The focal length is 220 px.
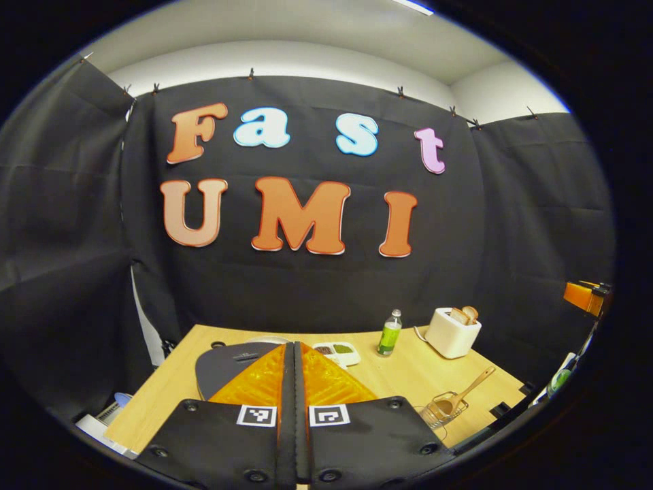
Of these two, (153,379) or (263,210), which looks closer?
(153,379)

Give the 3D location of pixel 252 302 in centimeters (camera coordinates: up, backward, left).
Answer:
(-27.9, -85.2, 30.7)

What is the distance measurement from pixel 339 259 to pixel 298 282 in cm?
19.3

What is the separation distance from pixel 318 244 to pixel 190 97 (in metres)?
1.027

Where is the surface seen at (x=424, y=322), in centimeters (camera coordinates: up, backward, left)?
(-44.8, -100.0, -53.0)

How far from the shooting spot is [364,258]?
0.900m

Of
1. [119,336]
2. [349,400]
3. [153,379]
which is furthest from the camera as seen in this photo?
[119,336]

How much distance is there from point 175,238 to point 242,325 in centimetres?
54.1

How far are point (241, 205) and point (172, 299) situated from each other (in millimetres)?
678

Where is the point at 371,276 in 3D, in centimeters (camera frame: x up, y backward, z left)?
(-15.2, -91.6, -19.5)

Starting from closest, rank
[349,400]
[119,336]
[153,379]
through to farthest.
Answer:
[349,400], [153,379], [119,336]

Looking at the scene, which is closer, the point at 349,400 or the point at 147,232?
the point at 349,400

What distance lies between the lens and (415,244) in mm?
935

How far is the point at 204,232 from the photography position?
0.787m

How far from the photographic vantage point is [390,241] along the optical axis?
910mm

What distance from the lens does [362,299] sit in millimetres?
924

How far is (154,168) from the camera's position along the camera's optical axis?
2.326 feet

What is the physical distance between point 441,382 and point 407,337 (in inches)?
13.34

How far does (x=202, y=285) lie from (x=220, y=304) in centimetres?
12.4

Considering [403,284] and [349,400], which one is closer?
[349,400]

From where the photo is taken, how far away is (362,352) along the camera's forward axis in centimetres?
71.1

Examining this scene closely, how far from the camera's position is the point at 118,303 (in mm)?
608

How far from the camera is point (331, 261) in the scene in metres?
0.878
